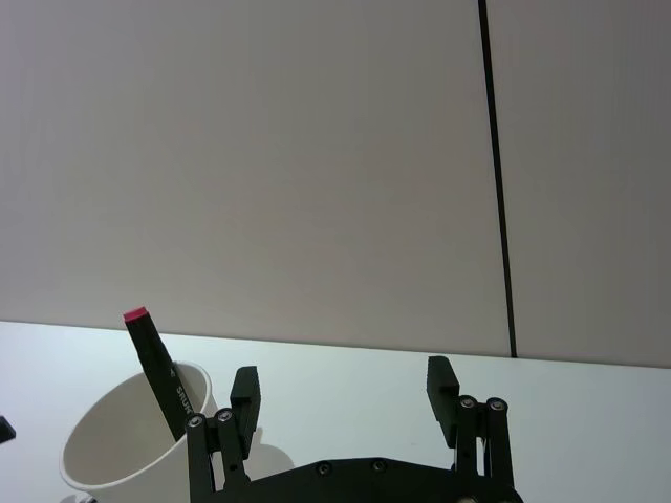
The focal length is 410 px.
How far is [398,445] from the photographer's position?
31.0 centimetres

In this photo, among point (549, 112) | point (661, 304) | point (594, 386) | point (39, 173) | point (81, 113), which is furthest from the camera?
point (39, 173)

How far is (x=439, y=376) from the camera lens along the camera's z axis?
159 millimetres

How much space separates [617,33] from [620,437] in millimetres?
248

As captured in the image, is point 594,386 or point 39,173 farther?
point 39,173

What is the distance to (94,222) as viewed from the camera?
0.47 metres

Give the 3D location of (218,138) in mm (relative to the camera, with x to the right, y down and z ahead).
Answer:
(-92, -92, 335)

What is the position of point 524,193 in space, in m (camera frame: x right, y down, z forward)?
(0.123, -0.038, 0.263)

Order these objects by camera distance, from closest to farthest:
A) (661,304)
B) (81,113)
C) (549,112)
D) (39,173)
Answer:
(549,112) → (661,304) → (81,113) → (39,173)

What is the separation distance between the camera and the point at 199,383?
0.26 metres

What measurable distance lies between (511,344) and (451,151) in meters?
0.17

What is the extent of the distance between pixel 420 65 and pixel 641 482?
0.934 ft

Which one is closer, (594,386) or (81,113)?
(594,386)

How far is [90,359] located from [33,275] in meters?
0.19

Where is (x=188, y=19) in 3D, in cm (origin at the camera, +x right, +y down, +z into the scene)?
(-10.1, -16.3, 28.7)

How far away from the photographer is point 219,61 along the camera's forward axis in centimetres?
29.6

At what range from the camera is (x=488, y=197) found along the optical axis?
0.28 m

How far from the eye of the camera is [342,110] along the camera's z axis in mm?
281

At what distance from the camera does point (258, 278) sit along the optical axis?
0.41 meters

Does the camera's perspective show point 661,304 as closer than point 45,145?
Yes

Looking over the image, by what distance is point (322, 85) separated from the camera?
0.28 meters

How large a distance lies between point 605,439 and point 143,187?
1.428 feet

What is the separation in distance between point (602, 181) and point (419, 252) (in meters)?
0.13
